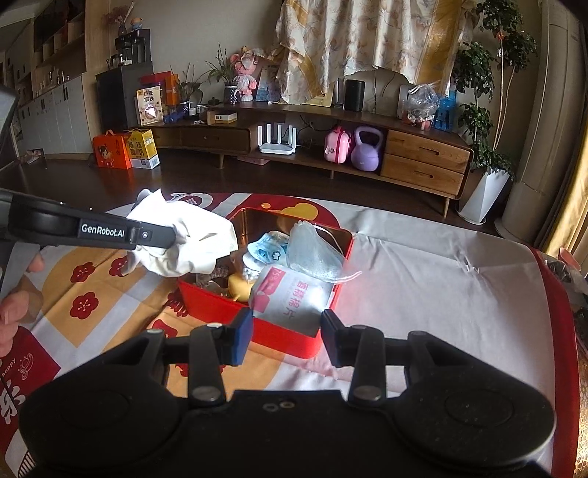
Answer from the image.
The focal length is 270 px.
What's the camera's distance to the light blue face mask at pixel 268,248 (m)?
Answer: approx. 0.32m
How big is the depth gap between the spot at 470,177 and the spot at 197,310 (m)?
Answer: approx. 1.01m
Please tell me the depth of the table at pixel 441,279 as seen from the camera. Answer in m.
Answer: approx. 0.39m
